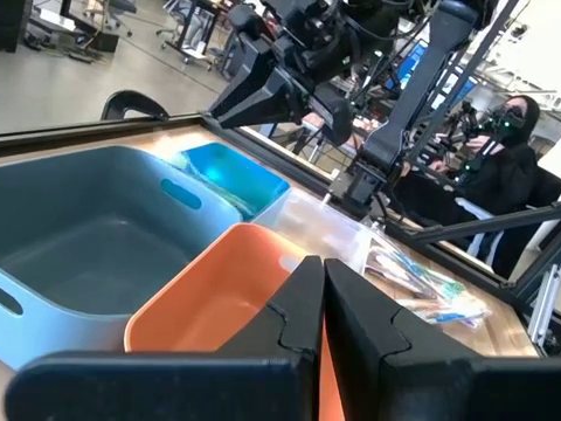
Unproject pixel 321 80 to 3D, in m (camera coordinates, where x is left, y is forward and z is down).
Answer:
(-0.040, 0.363, -0.125)

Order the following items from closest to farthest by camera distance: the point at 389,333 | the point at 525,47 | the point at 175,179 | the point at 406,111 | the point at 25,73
the point at 389,333 → the point at 175,179 → the point at 406,111 → the point at 25,73 → the point at 525,47

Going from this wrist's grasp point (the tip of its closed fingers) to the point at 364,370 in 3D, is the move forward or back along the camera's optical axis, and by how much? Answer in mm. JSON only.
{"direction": "back", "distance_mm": 42}

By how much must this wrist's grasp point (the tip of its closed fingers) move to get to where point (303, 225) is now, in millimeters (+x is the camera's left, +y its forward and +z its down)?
(-22, 446, 2)

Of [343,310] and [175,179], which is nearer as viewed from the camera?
[343,310]

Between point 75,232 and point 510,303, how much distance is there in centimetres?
75.6

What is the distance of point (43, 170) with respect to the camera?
0.961ft

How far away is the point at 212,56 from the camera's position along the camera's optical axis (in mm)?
5271

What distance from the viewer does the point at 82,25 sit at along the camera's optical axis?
3794 millimetres

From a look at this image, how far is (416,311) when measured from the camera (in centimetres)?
51.2

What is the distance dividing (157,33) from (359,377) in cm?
608.5

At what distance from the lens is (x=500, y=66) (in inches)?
162.81

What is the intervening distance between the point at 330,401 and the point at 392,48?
0.347m

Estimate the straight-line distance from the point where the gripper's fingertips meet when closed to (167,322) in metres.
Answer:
0.176

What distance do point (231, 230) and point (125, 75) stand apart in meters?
4.301

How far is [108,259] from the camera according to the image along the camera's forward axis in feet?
1.121

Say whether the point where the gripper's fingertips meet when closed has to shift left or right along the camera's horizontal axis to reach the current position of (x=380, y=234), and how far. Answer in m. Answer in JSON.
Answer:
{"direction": "right", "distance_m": 0.178}

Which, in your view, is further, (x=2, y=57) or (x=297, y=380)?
(x=2, y=57)

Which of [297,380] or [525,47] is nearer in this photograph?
[297,380]

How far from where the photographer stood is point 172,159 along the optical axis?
45.1cm

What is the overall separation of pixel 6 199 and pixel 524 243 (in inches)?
86.26

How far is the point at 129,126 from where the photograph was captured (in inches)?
23.27

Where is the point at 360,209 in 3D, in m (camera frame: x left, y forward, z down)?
(-0.158, 0.746, -0.001)

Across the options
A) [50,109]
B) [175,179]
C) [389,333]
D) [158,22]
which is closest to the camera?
[389,333]

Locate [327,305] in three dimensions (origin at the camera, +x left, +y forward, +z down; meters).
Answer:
(-0.011, 0.090, 0.023)

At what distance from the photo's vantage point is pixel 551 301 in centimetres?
66.2

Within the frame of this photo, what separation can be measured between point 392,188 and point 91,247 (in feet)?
1.887
